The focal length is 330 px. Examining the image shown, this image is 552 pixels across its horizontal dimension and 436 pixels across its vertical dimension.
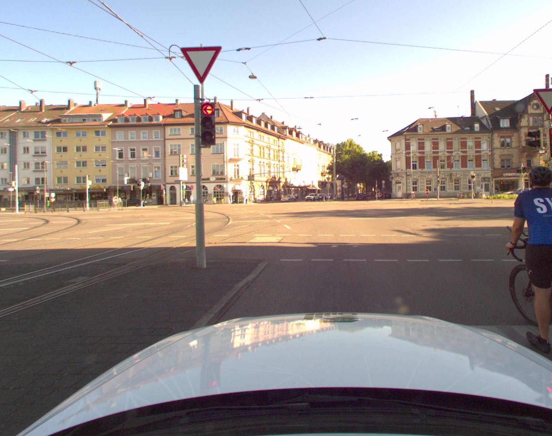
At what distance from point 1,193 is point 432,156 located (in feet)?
254

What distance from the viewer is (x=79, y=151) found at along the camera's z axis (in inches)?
2524

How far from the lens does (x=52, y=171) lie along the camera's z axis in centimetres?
6511

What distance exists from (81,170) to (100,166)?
326cm

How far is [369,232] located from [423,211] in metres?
10.9

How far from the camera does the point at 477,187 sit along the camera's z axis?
52.0 metres

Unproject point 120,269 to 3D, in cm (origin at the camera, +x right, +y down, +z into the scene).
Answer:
(-289, 93, 690)

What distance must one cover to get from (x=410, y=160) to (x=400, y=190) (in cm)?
556

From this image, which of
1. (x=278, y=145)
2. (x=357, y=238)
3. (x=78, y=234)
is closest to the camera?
(x=357, y=238)

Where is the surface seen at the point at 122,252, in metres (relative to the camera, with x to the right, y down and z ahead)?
(-3.70, 0.80, 8.92)

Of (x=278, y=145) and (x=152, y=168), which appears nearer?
(x=152, y=168)

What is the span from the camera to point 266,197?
68862mm

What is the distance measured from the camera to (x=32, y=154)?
215ft

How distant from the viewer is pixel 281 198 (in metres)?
74.9

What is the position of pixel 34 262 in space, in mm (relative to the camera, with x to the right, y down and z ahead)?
(-5131, 908, 8143)

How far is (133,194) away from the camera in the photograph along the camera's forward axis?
207 ft

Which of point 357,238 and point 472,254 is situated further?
point 357,238

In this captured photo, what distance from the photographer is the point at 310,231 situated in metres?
11.6

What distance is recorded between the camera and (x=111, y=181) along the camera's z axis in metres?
63.4

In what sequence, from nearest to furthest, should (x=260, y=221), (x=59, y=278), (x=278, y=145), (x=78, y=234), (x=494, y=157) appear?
1. (x=59, y=278)
2. (x=78, y=234)
3. (x=260, y=221)
4. (x=494, y=157)
5. (x=278, y=145)

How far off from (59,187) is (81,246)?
64185 millimetres

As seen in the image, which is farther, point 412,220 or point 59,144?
point 59,144

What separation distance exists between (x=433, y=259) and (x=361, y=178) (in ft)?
239
